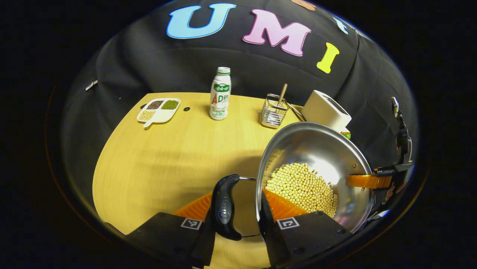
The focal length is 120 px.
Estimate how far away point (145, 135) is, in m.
0.304
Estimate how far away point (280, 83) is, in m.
0.620
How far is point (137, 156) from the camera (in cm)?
24.7
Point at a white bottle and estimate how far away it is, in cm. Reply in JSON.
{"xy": [221, 88], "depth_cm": 32.4}
